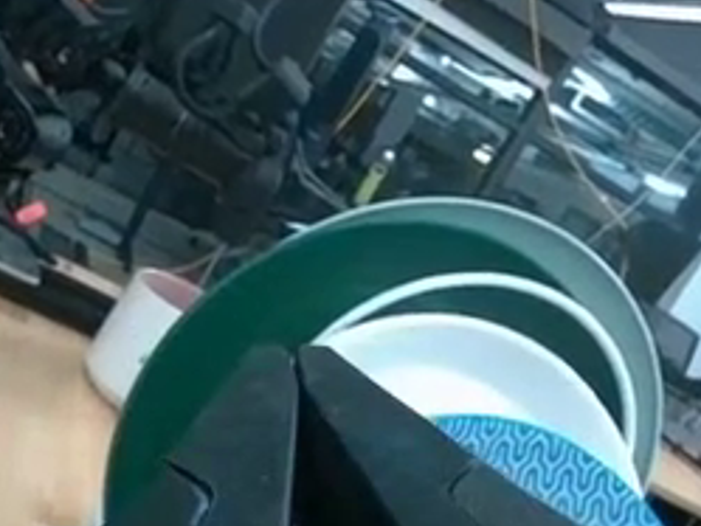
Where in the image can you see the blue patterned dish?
[544, 476]

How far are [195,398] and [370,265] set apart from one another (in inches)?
3.60

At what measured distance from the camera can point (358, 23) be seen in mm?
4578

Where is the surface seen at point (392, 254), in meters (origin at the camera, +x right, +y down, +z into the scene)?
(0.016, -0.004, 0.395)

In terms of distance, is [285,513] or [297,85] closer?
[285,513]

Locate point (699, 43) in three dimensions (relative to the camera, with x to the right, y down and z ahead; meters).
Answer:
(1.726, -1.107, 4.835)

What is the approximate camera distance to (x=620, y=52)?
482.5 centimetres

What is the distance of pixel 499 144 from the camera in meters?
4.775

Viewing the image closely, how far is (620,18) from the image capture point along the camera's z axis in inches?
188.83

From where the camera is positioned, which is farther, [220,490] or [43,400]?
[43,400]

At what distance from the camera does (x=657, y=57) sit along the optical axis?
4.831 m

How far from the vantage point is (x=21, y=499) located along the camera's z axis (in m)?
0.479

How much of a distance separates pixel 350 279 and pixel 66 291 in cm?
46.2

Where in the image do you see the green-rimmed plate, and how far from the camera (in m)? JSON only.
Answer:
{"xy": [460, 257], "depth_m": 0.403}

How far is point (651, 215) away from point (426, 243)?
464.4 cm

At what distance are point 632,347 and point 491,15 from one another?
4502 mm

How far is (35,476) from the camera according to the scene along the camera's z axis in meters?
0.510

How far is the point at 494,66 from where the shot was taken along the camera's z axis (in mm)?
4763

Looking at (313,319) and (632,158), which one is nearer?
(313,319)
